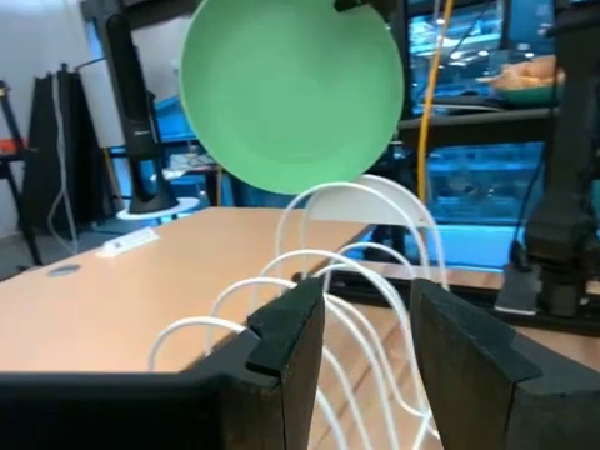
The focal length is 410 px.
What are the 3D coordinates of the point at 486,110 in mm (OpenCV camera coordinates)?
(413, -253, 871)

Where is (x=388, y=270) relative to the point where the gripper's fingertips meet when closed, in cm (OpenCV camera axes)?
(15.9, 7.0, 68.3)

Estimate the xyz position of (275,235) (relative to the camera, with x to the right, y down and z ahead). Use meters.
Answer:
(-0.067, 0.030, 1.146)

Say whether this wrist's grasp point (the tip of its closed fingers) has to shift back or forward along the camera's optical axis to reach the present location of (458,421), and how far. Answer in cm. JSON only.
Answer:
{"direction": "back", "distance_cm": 3.4}

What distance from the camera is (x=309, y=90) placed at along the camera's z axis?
0.48 meters

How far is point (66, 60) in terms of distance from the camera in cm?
411.9

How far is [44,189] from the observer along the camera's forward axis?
352.2 cm

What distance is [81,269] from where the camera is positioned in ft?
3.42

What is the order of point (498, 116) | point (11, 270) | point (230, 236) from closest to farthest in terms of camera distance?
point (498, 116) → point (230, 236) → point (11, 270)

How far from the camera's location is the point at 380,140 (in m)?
0.47

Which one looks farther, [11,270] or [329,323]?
[11,270]

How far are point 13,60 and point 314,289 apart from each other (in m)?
4.63

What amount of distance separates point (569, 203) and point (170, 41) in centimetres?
438.4

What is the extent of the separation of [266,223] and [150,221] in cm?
91.2

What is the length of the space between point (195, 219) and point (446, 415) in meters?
1.43

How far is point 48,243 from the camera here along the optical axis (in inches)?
143.22

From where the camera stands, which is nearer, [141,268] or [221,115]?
[221,115]

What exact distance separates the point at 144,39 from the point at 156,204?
3019 millimetres

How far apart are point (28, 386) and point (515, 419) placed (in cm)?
6.0

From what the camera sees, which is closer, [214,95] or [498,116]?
[214,95]

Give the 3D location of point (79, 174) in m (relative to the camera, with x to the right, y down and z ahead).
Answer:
(-2.008, -0.462, 3.787)

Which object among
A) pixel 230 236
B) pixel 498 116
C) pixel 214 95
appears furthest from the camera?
pixel 230 236

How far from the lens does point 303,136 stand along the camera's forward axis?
0.47 meters

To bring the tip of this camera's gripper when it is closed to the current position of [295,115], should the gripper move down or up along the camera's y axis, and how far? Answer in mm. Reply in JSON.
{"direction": "up", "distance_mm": 147}

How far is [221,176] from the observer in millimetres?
2387

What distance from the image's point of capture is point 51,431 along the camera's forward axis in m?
0.04

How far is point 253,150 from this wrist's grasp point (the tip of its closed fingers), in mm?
363
